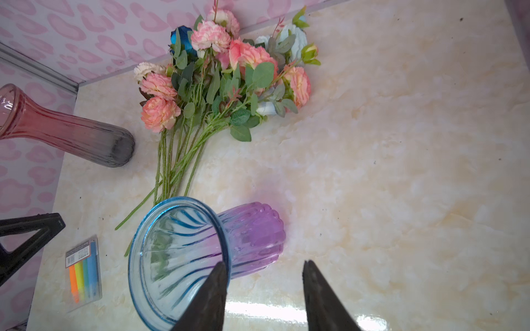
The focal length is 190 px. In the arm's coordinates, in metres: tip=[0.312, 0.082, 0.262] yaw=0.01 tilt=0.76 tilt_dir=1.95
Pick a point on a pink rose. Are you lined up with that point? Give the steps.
Pink rose: pixel (161, 111)
Spot straight below the gripper: (308, 230)
Error right in the image ≈ -0.279 m
Error up in the image ≈ 0.223 m
Image right, in the arm's axes = (cos(yaw), sin(yaw)) = (cos(0.01), sin(0.01)) = (1.000, 0.010)
Image up, in the arm's axes = (-sin(yaw), cos(yaw)) = (-0.010, 1.000)
Move = error right × image right + error up × image up = -0.279 × (1.000, 0.010) + 0.223 × (-0.010, 1.000) = (-0.281, 0.220) m
Target = tip + move = (0.312, 0.082) + (-0.281, 0.220) = (0.031, 0.302) m
Length of the move = √((-0.281)² + 0.220²) = 0.357 m
Lined up (within 0.02 m)? 0.357 ≥ 0.02, so no
